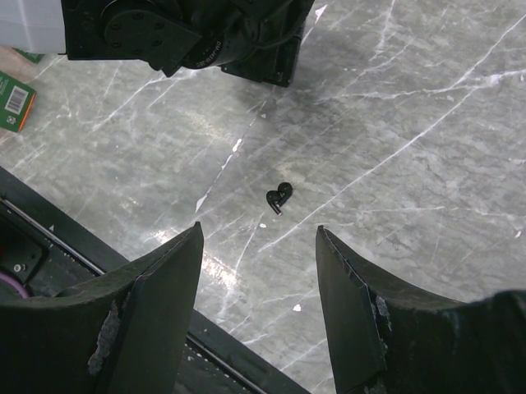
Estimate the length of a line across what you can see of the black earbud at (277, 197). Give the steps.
True span ≈ 3.6 cm
Endpoints: (272, 209), (285, 182)
Apparent span = √((285 − 272)² + (209 − 182)²) = 30 px
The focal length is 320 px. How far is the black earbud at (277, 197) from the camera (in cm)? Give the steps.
Distance = focal length × true span ÷ apparent span = 320 × 3.6 ÷ 30 = 38.4 cm
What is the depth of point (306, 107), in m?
0.415
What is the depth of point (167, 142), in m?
0.438
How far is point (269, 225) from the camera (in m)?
0.402
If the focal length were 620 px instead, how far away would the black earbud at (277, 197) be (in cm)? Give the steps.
Distance = focal length × true span ÷ apparent span = 620 × 3.6 ÷ 30 = 74.4 cm
